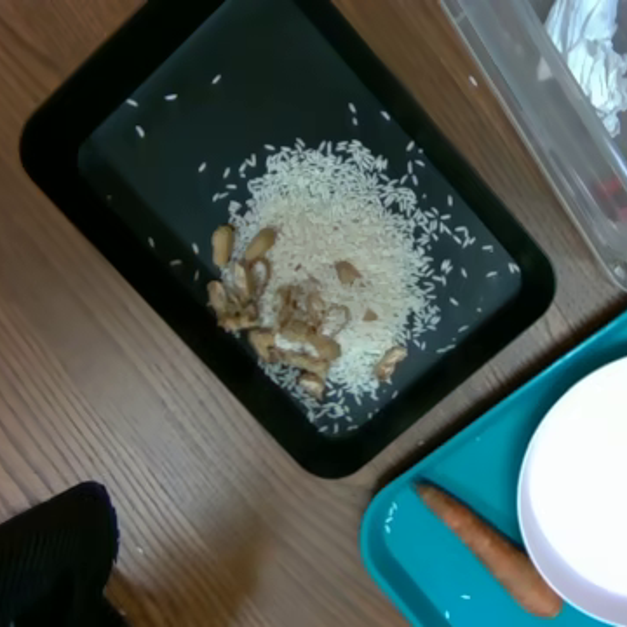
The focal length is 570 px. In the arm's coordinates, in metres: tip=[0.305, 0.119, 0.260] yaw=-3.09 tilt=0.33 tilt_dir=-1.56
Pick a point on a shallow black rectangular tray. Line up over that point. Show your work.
Shallow black rectangular tray: at (63, 143)
Where the gripper would land: (379, 317)
Offset right in the image ≈ -0.190 m
Offset up in the image ≈ 0.104 m
Image right, in the arm's axes = (cos(yaw), sin(yaw)) = (cos(-3.09), sin(-3.09)) = (-0.999, -0.052)
Image up, in the arm's axes = (-sin(yaw), cos(yaw)) = (0.052, -0.999)
Move = offset right × image right + offset up × image up = -0.190 × (-0.999, -0.052) + 0.104 × (0.052, -0.999) = (0.195, -0.094) m
New position = tip + move = (0.305, 0.119) + (0.195, -0.094) = (0.500, 0.025) m
Length of the move = √(0.195² + (-0.094)²) = 0.216 m
Lined up already (within 0.02 m)? 0.216 ≥ 0.02, so no
